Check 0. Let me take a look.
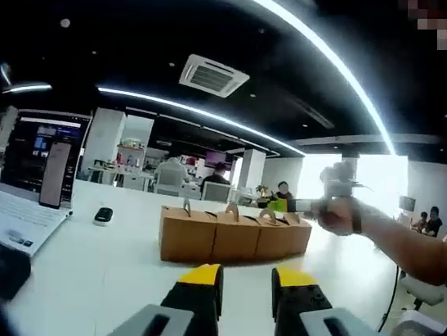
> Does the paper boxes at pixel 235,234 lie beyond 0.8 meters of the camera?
nope
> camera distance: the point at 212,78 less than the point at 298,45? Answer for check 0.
nope
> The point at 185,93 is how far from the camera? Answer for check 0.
roughly 3.29 meters
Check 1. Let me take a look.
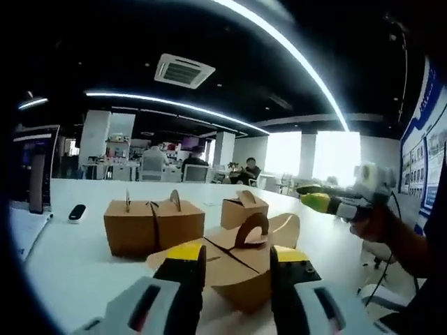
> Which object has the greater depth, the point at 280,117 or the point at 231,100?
the point at 280,117
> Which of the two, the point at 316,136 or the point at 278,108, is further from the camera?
the point at 316,136
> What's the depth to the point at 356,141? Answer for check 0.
roughly 3.21 meters
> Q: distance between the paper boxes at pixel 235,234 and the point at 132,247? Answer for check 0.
roughly 0.20 meters
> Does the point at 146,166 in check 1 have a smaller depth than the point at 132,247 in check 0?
nope
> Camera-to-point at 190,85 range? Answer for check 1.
roughly 2.28 meters
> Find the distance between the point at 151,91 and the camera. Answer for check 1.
roughly 2.62 meters
